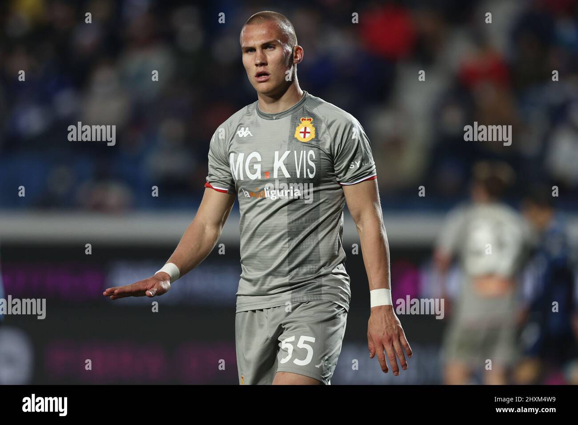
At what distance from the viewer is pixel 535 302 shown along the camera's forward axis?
6.64 m

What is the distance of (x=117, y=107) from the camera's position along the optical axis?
751 cm

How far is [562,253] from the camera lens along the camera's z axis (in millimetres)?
6699

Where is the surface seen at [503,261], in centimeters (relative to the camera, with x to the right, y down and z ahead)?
(185, 42, 667)

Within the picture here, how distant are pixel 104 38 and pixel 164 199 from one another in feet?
6.27

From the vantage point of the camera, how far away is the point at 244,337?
3.32 meters

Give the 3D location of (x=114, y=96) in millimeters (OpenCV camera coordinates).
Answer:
(-1698, -1130, 7551)

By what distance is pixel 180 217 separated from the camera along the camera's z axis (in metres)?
6.97

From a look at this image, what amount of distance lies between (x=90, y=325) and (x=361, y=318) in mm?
2344

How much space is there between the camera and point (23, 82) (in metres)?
7.71

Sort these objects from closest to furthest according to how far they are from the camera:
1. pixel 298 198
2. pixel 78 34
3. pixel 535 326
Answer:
pixel 298 198 → pixel 535 326 → pixel 78 34

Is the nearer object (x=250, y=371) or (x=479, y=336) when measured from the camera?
(x=250, y=371)

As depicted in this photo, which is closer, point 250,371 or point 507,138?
point 250,371

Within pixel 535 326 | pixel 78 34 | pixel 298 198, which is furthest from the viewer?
pixel 78 34

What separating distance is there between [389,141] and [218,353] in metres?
2.61

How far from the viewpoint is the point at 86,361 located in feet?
21.9

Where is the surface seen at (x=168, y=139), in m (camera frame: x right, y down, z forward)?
(-1.16, -0.70, 7.45)

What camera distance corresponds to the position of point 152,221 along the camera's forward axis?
6914 millimetres

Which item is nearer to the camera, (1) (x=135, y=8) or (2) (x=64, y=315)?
(2) (x=64, y=315)

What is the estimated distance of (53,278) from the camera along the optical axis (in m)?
6.69

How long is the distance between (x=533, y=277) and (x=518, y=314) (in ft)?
1.14

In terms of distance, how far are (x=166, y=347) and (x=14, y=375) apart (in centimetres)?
133

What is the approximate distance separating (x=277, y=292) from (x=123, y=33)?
539 cm
